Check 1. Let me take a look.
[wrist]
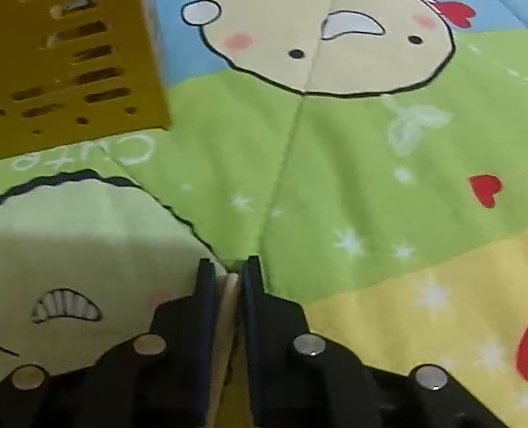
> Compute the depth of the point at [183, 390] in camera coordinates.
6.8 cm
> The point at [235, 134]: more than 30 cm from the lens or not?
no
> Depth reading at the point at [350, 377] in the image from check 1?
6.9 cm
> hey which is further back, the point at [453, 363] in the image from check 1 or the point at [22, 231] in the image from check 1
the point at [22, 231] in the image from check 1
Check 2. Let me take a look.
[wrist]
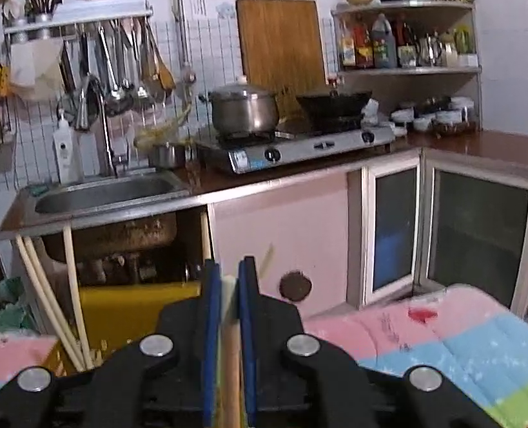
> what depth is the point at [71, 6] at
124.8 cm
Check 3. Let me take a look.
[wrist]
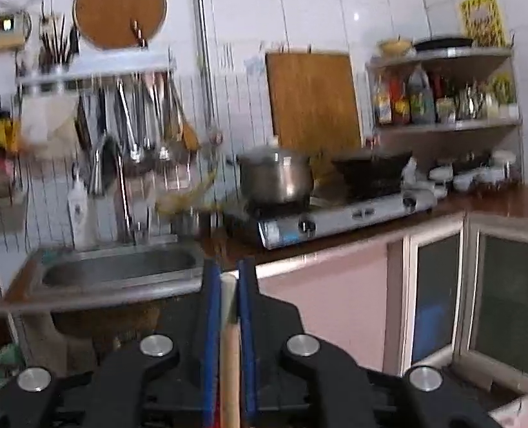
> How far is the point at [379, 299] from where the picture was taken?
132.3 cm
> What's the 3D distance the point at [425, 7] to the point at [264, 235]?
175.0 cm
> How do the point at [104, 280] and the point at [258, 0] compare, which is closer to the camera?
the point at [104, 280]
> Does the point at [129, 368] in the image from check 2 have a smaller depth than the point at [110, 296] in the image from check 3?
yes
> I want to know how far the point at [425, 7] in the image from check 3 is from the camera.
193.5 cm
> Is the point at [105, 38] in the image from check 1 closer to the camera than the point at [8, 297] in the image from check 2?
yes
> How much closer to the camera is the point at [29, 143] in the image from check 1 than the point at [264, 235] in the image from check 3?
96.1 cm
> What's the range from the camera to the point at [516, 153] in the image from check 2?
127.7 cm
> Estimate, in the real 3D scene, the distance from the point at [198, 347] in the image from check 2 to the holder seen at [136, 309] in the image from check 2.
23.1 cm
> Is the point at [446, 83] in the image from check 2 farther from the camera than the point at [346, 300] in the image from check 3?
yes
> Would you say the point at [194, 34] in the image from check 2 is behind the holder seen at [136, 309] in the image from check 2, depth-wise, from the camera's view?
yes
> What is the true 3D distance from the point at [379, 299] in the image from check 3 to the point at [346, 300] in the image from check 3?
15.5 cm
